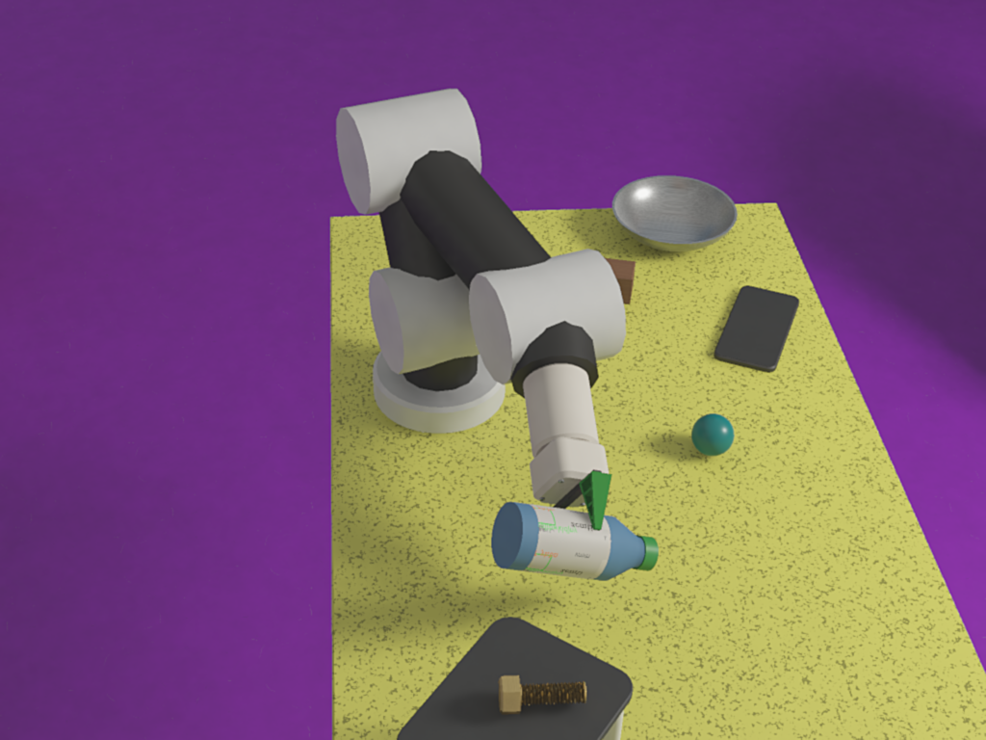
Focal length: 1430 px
- Distance from camera to the spot at (x=765, y=294): does it exceed 4.1m? Yes or no?
- No
- Camera distance of the phone at (x=757, y=329)?
- Roughly 1.59m
- From this vantage point, how far off is the bowl at (x=674, y=213)?
- Roughly 1.78m
- Find the distance between the bolt at (x=536, y=694) and the bottle at (x=567, y=543).
- Roughly 0.18m
- Tell me the distance between the camera and the spot at (x=430, y=158).
- Roughly 1.36m
- distance the bowl at (x=674, y=213) and the phone at (x=757, y=329)
- Roughly 0.25m
- Measured from the camera, is the bolt at (x=536, y=694) farther than the spot at (x=230, y=618)? Yes or no?
- No
